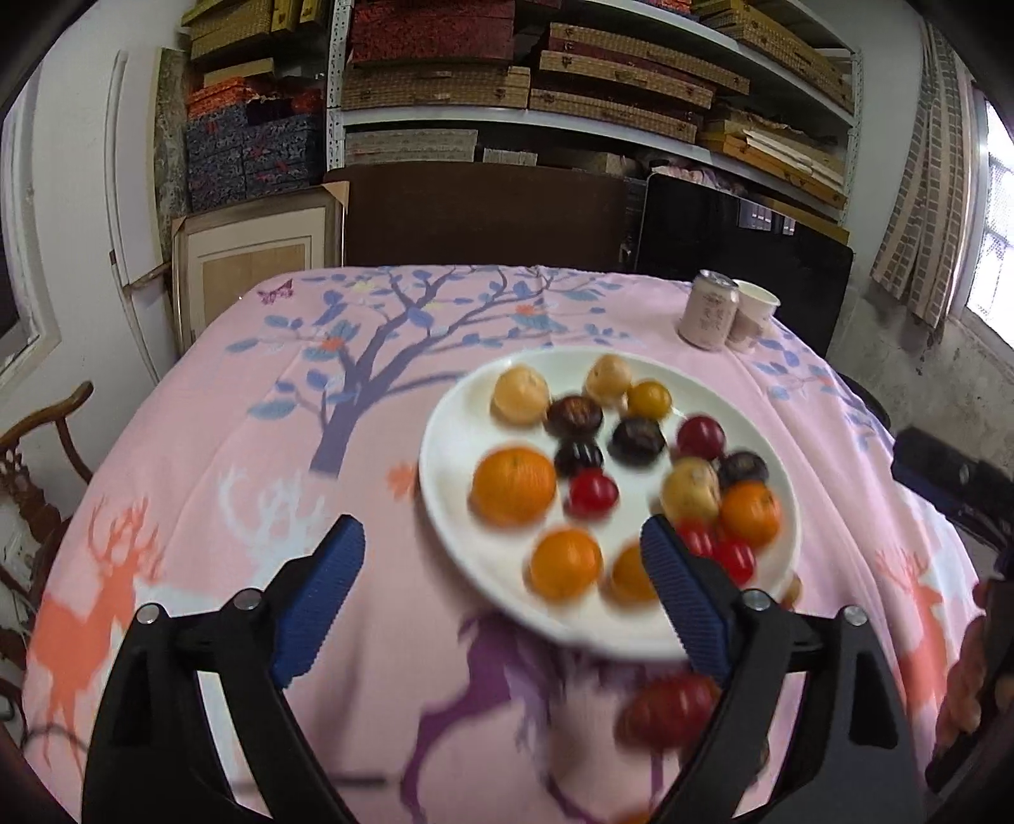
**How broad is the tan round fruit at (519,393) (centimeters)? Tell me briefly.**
Somewhere near 4.0 cm.

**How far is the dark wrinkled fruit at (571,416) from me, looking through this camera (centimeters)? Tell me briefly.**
That's 27.2 cm.

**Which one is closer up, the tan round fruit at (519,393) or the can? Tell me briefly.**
the tan round fruit

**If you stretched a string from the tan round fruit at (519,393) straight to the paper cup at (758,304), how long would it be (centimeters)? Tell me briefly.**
Straight line: 36.7 cm.

